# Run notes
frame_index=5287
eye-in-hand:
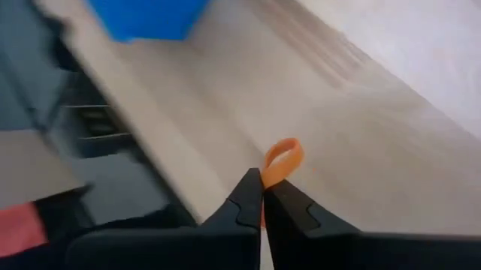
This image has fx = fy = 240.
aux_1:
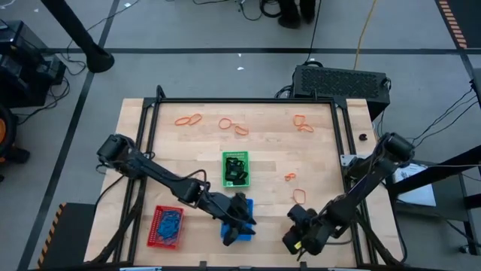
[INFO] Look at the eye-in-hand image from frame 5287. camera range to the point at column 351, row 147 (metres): 0.155
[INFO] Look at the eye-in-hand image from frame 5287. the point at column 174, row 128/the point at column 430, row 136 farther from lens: point at column 174, row 128
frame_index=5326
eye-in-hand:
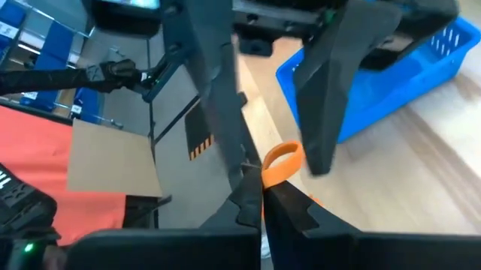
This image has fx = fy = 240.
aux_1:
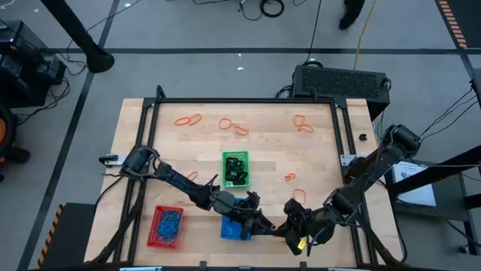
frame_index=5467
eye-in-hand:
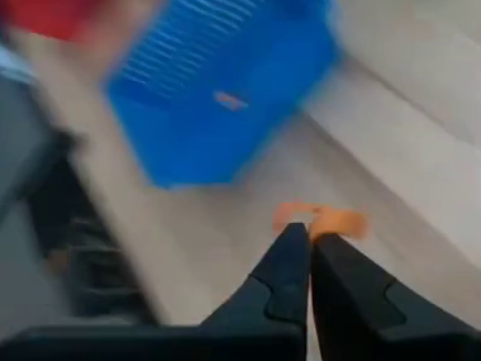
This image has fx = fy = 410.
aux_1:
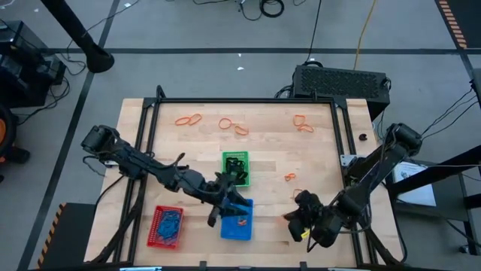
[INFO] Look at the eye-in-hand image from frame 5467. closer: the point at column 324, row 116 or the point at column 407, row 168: point at column 407, row 168
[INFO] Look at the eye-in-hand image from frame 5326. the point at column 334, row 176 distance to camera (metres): 0.274
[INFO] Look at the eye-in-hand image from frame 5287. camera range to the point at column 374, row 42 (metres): 0.144
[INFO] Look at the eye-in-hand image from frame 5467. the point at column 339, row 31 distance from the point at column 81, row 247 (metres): 0.247
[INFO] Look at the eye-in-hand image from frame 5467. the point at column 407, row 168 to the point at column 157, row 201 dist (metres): 0.203
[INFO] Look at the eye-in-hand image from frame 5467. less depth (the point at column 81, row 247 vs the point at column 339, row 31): point at column 339, row 31
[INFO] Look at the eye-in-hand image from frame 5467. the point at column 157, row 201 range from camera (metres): 0.347
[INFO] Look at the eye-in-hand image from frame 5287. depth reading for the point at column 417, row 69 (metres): 0.135
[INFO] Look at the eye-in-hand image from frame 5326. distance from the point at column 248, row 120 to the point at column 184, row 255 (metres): 0.367
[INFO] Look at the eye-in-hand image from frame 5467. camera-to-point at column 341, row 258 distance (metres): 0.082
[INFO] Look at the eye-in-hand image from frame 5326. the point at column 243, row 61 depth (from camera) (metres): 0.451
